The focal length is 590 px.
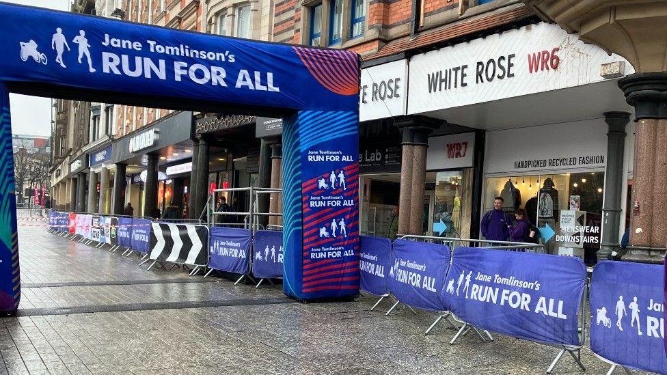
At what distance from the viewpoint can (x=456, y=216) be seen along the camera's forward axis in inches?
597

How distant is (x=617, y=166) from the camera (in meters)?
11.2

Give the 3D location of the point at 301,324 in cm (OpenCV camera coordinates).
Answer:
(-43, 181, 781)

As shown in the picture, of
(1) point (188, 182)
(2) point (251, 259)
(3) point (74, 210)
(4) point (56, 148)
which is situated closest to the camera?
(2) point (251, 259)

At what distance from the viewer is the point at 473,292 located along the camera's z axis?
7.14 meters

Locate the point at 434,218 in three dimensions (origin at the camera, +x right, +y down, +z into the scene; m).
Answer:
(2.73, 0.83, 16.06)

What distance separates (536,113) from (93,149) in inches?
1474

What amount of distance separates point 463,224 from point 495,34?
5.28 metres

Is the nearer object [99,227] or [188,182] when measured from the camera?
[99,227]

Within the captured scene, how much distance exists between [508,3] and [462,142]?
4.30 m

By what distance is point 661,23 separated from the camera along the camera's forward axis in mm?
8289

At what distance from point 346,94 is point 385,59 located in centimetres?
397

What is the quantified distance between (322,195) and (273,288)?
2470mm

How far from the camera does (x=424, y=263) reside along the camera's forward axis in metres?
8.21

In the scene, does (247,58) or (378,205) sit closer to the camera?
(247,58)

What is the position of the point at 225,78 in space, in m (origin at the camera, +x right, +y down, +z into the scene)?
(-1.64, -1.65, 9.01)

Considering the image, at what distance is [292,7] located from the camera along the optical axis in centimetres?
1864

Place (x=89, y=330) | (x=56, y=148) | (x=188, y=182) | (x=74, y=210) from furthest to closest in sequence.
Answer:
(x=56, y=148), (x=74, y=210), (x=188, y=182), (x=89, y=330)

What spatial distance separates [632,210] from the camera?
8945mm

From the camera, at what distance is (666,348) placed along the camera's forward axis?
16.6 feet

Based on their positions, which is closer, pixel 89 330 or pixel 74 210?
pixel 89 330

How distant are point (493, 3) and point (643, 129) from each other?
4.35 meters

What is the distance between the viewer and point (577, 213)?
12203 millimetres
